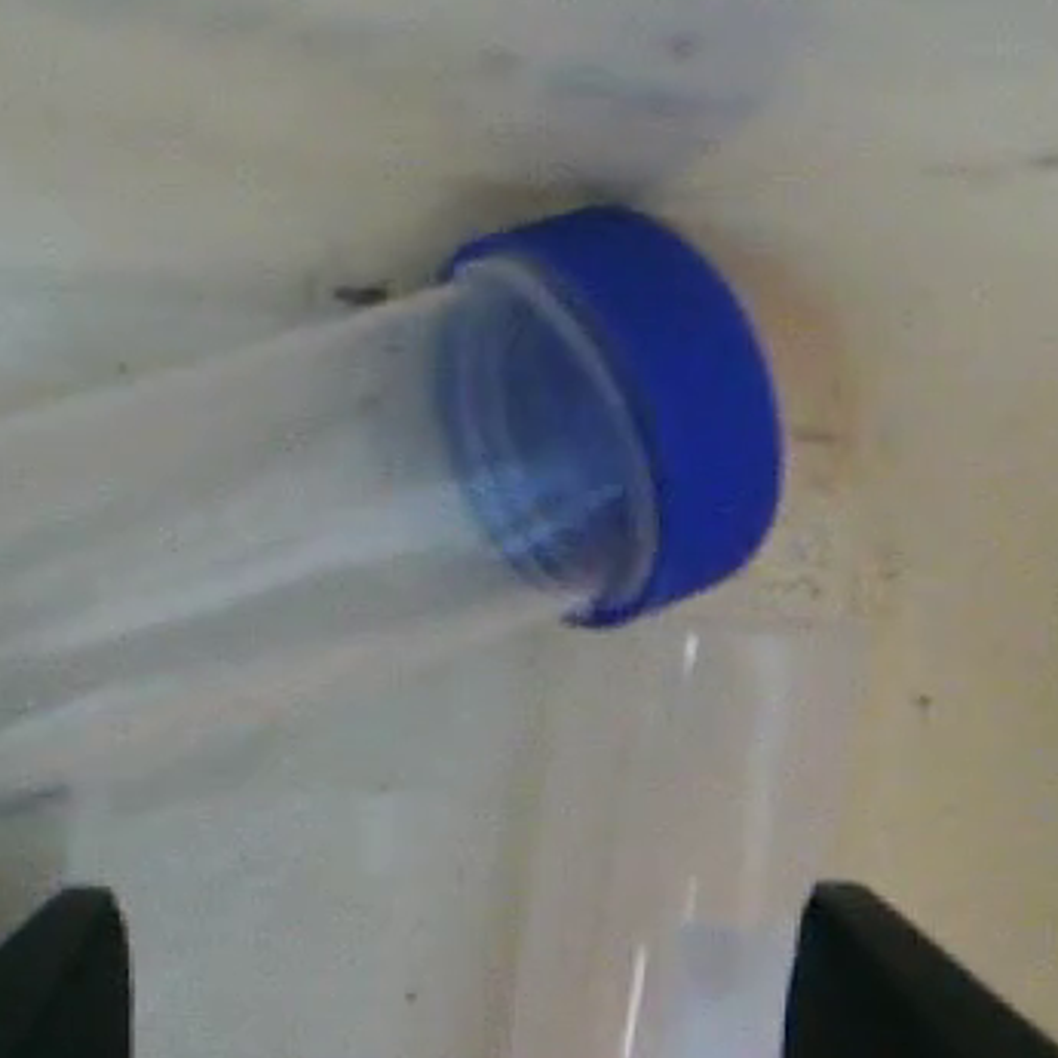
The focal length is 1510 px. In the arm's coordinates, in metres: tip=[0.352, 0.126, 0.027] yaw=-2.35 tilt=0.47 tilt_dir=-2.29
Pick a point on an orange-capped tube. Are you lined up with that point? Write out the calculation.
Orange-capped tube: pixel (679, 955)
Spot straight below the gripper: (326, 831)
Error right in the picture ≈ 0.041 m
Error up in the picture ≈ -0.023 m
Picture right, in the arm's axes = (cos(yaw), sin(yaw)) = (cos(-2.35), sin(-2.35)) = (-0.703, -0.711)
Picture up, in the arm's axes = (-sin(yaw), cos(yaw)) = (0.711, -0.703)
Move = error right * picture right + error up * picture up = 0.041 * (-0.703, -0.711) + (-0.023) * (0.711, -0.703) = (-0.045, -0.013) m
Goal = tip + move = (0.352, 0.126) + (-0.045, -0.013) = (0.307, 0.113) m
Distance to move = sqrt((-0.045)^2 + (-0.013)^2) = 0.047 m
Lined up (within 0.02 m)? 0.047 >= 0.02, so no
